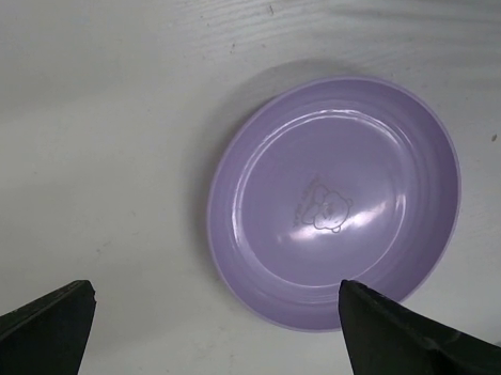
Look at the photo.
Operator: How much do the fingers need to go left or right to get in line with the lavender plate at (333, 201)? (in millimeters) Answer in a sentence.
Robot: Taken left-right from the claw, the lavender plate at (333, 201) is located 89 mm right.
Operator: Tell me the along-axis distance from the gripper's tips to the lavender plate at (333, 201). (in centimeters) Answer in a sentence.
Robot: Counting only the direction the gripper points, the lavender plate at (333, 201) is ahead of the jaw tips by 15.2 cm.
